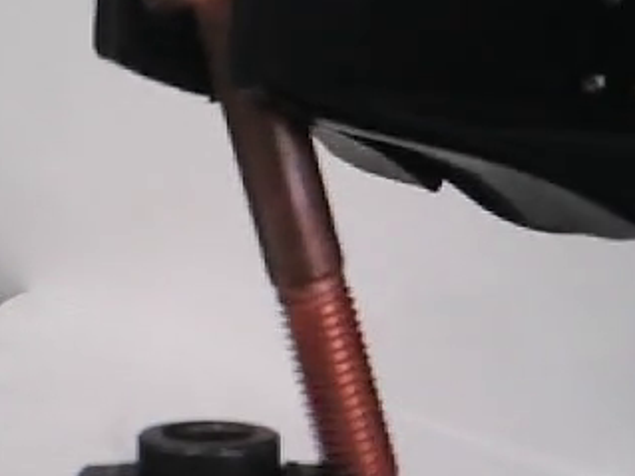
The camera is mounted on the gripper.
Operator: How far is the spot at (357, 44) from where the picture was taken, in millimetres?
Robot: 123 millimetres
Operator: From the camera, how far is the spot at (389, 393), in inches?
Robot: 30.5 inches
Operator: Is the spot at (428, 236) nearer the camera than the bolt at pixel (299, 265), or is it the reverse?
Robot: the bolt at pixel (299, 265)
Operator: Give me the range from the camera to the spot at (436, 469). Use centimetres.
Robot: 69.8 centimetres
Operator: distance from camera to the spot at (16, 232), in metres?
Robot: 0.860 metres
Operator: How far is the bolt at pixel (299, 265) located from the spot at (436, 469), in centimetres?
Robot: 60.0 centimetres
